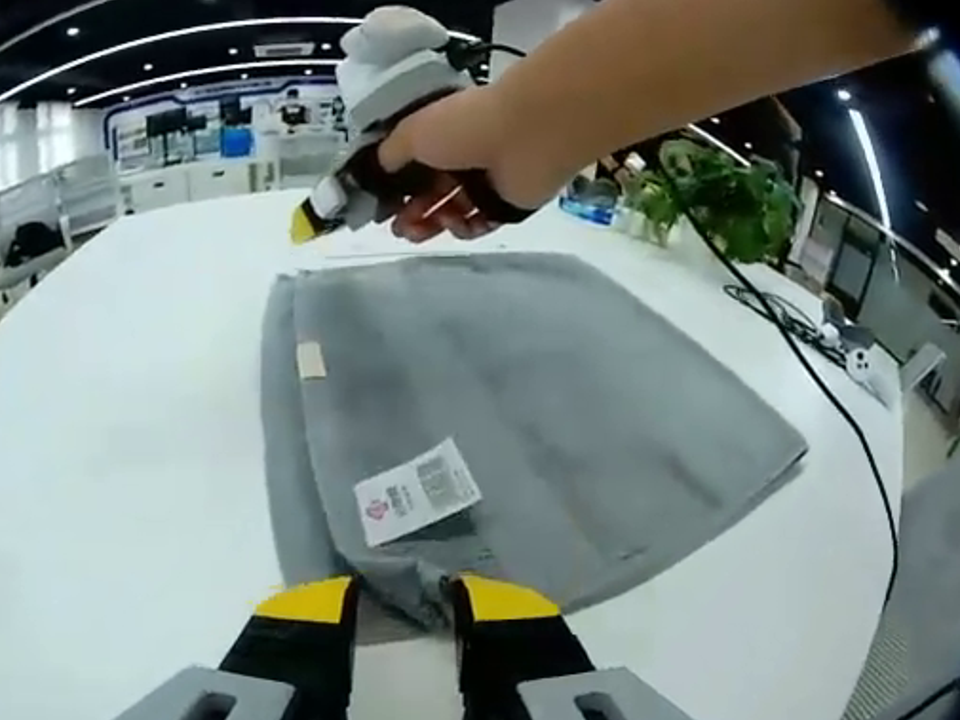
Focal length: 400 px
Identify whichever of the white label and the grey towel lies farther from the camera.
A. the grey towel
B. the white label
A.

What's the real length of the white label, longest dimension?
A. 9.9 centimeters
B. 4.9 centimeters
B.

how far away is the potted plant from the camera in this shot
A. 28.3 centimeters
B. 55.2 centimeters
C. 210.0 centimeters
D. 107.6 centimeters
B.

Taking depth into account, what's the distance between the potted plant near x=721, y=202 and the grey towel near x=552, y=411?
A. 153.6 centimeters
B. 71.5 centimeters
B.

